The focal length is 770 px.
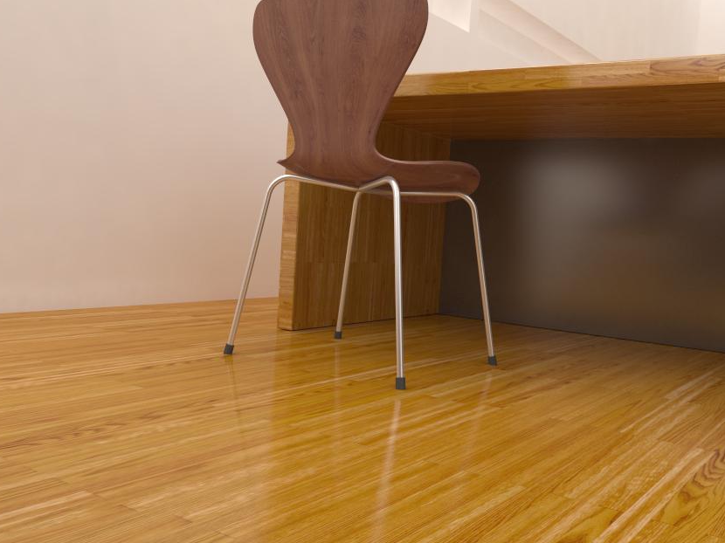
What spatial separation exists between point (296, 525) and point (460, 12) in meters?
3.39

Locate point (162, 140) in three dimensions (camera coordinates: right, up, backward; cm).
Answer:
(-58, 38, -226)

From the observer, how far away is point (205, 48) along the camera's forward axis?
237cm

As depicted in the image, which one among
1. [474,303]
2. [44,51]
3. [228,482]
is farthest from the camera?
[474,303]

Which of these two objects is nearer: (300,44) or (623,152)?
(300,44)

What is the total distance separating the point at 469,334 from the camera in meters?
2.05

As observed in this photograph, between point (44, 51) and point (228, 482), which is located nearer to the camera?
point (228, 482)

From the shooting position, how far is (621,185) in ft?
7.06

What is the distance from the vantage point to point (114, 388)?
3.89ft

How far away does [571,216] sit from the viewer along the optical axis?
2236 mm

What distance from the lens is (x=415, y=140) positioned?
2.29 m

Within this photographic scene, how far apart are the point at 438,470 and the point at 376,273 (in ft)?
4.36

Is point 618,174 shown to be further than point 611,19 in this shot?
No

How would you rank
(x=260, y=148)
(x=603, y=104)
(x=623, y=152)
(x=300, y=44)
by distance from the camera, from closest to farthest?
(x=300, y=44)
(x=603, y=104)
(x=623, y=152)
(x=260, y=148)

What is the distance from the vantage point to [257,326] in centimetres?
197

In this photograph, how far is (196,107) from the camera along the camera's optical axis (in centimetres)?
236

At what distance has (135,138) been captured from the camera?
2.19 meters

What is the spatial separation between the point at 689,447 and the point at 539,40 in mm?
4140

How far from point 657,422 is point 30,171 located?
1563 mm

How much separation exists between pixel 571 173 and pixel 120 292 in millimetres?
1329

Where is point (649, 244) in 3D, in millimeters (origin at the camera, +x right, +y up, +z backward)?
(787, 75, -2111)

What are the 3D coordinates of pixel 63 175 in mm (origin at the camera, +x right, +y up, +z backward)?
(-769, 245, -2017)

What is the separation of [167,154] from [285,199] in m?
0.56
